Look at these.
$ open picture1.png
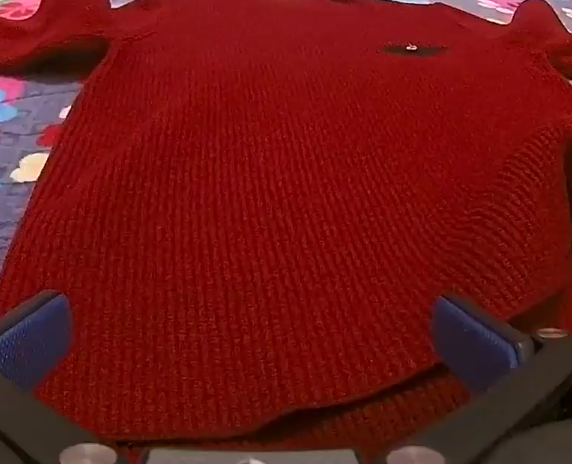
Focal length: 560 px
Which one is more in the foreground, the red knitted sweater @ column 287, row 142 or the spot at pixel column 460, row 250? The spot at pixel column 460, row 250
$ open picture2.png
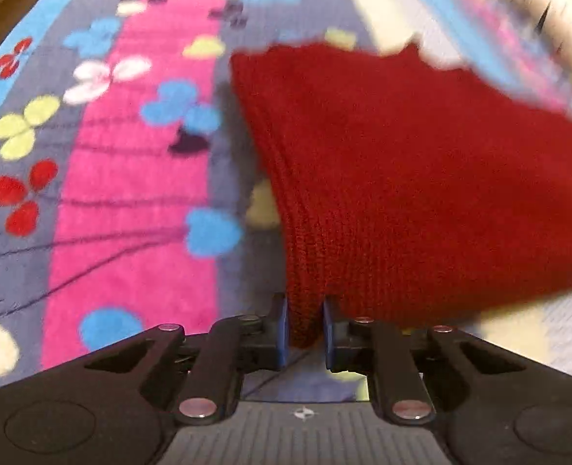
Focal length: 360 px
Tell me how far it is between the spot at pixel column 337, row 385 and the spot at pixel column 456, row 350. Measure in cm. 15 centimetres
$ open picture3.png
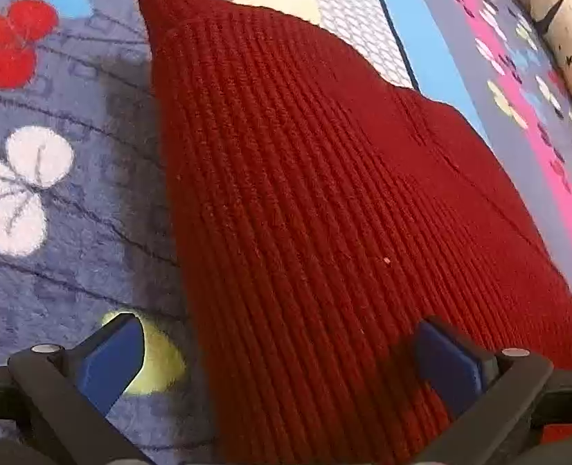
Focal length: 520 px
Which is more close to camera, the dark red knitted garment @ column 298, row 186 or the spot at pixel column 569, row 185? The dark red knitted garment @ column 298, row 186
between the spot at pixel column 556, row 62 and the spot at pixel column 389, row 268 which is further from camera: The spot at pixel column 556, row 62
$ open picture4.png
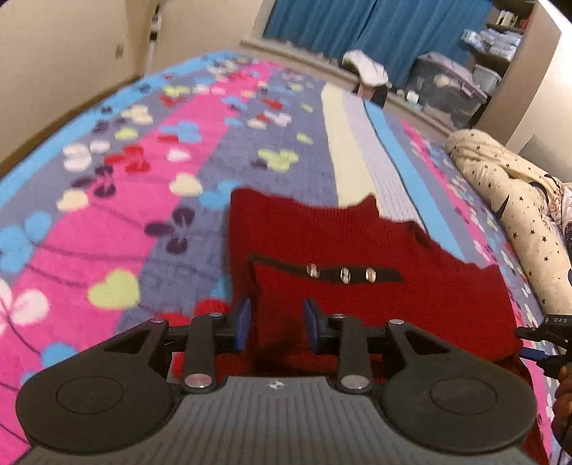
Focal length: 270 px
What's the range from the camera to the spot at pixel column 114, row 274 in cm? 19 centimetres
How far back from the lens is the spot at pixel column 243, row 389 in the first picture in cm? 24 centimetres
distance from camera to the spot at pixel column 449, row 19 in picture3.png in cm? 65 centimetres
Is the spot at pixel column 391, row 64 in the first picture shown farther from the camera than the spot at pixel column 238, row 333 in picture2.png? Yes
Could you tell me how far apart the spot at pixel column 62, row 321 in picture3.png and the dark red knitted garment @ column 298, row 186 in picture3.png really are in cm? 11 centimetres
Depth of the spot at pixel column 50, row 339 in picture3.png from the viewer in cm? 18 centimetres
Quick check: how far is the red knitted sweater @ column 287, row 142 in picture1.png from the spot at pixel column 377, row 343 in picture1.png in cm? 18 centimetres
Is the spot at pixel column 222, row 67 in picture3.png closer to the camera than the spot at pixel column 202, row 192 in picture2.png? Yes
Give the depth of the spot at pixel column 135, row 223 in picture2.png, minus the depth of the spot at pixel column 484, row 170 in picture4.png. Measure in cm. -63 centimetres
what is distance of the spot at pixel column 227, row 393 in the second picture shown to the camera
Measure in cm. 7 centimetres
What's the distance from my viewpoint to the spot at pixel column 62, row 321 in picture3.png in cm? 19 centimetres
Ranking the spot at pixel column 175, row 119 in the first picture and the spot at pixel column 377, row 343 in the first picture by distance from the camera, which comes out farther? The spot at pixel column 175, row 119 in the first picture
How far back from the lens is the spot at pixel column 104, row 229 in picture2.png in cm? 22 centimetres
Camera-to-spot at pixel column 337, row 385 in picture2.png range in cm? 21 centimetres
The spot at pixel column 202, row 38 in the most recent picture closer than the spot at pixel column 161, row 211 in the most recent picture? No
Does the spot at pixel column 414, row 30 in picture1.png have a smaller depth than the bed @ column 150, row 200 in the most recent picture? No
